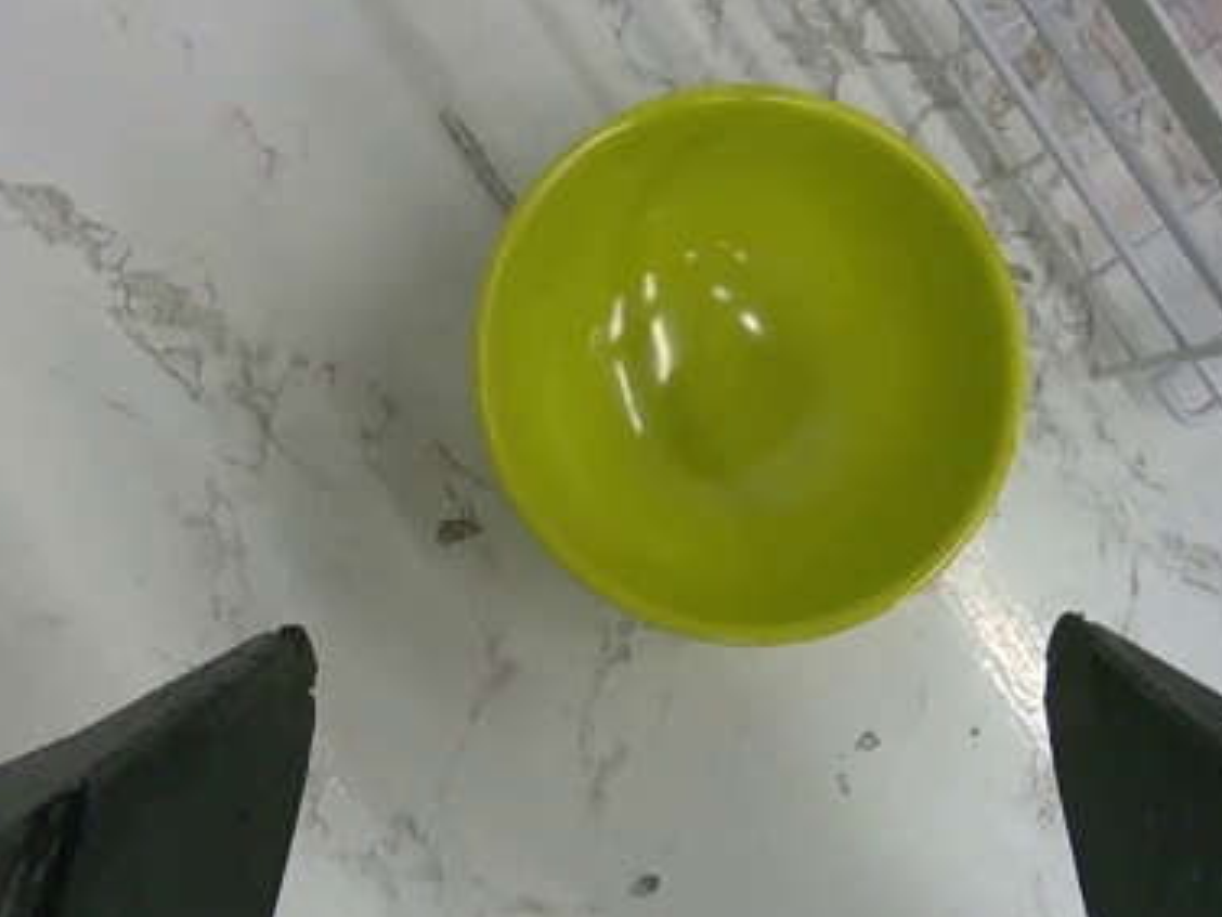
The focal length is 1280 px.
Is the lime green bowl at (749,362)'s width under 50 millimetres?
=> No.
depth from camera for the lime green bowl at (749,362)
A rough figure will do.
=> Roughly 296 millimetres.
